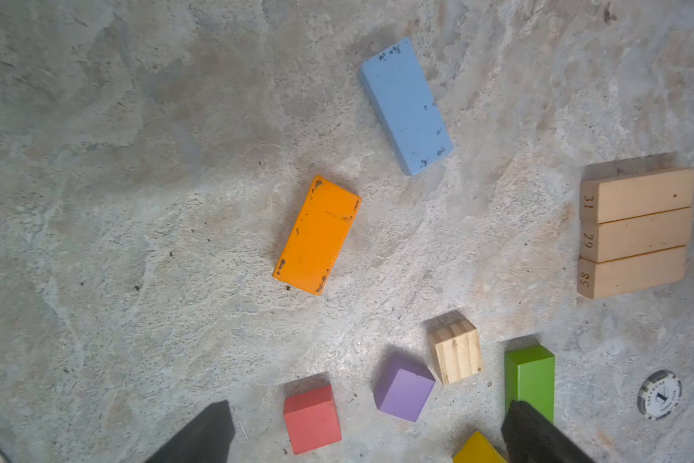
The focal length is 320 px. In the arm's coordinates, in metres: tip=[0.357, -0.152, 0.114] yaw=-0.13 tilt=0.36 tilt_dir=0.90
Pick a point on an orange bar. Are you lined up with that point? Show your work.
Orange bar: pixel (317, 235)
Spot straight below the gripper: (332, 296)
Error right in the image ≈ -0.010 m
Error up in the image ≈ 0.038 m
Image right, in the arm's axes = (cos(yaw), sin(yaw)) = (cos(-0.13), sin(-0.13)) = (0.992, -0.130)
Image up, in the arm's axes = (-sin(yaw), cos(yaw)) = (0.130, 0.992)
Move = error right * image right + error up * image up = -0.010 * (0.992, -0.130) + 0.038 * (0.130, 0.992) = (-0.005, 0.039) m
Goal = tip + move = (0.357, -0.152) + (-0.005, 0.039) = (0.352, -0.113) m
Length of the move = sqrt((-0.005)^2 + 0.039^2) = 0.039 m
Lined up (within 0.02 m)? 0.039 >= 0.02, so no
